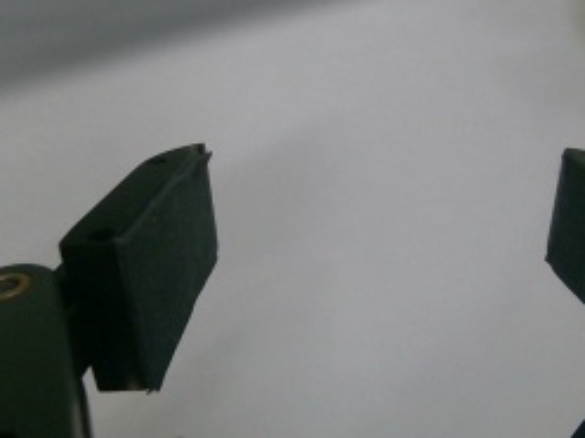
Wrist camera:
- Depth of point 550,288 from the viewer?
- It's roughly 22 cm from the lens.
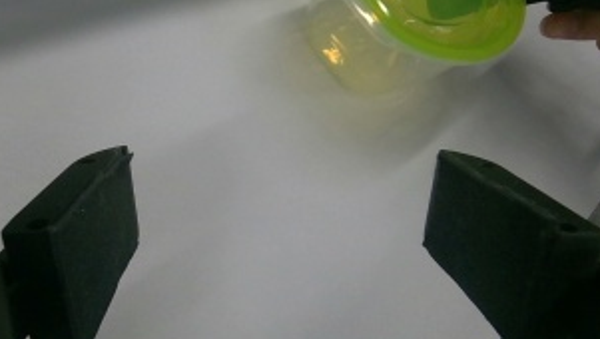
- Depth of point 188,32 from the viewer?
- It's roughly 21 cm from the lens.
